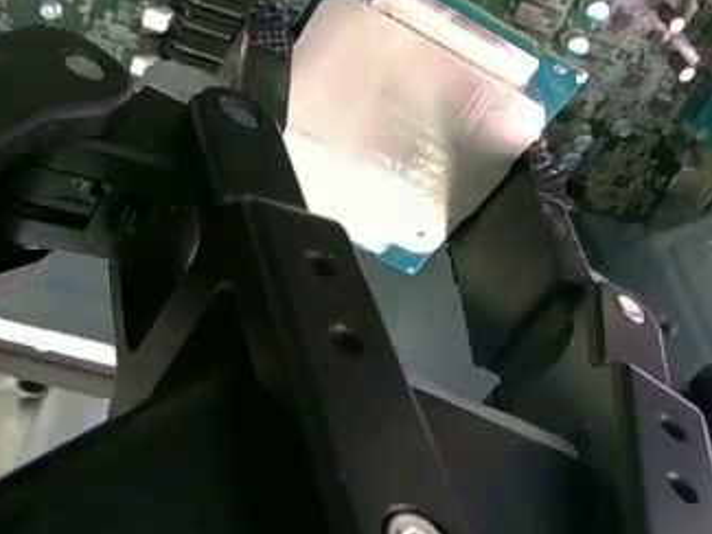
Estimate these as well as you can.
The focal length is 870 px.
**Question:** Tell me how far into the scene the spot at (277,331) sits, measured from the camera. Answer in millimeters. Number only.
**Answer:** 77

**Question:** How far does the spot at (533,99) lie from the point of view of this shot in millimeters? Number only.
**Answer:** 140

**Question:** Check whether the distance from the camera to the spot at (104,42) is below 700 mm. Reply YES or NO.
**Answer:** YES

**Question:** So how far away from us is the spot at (537,114) in this picture in millimeters? Number only.
**Answer:** 141

**Question:** depth from camera for the spot at (625,438)
Answer in millimeters. Number only.
**Answer:** 92

